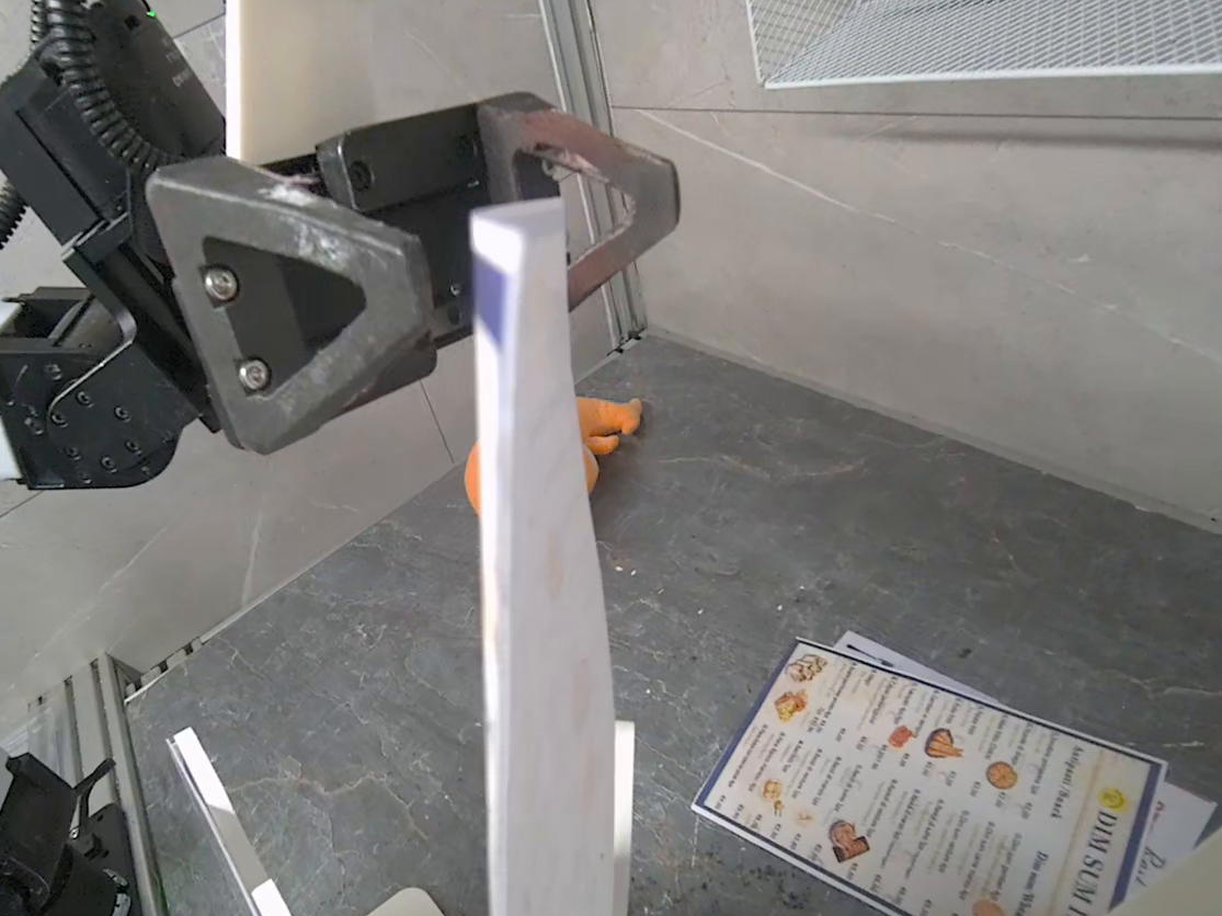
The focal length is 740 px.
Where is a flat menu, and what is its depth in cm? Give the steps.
Location: (926, 791)
Edge pixels: (877, 906), (989, 699)
Span in the image = sqrt((989 - 877)^2 + (906 - 699)^2) = 235 px
Physical span ≈ 14.3 cm
Depth = focal length * physical span / span in the image = 740 * 14.3 / 235 = 45.0 cm
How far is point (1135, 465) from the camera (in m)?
0.525
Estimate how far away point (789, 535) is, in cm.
59.5
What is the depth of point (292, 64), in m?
0.194
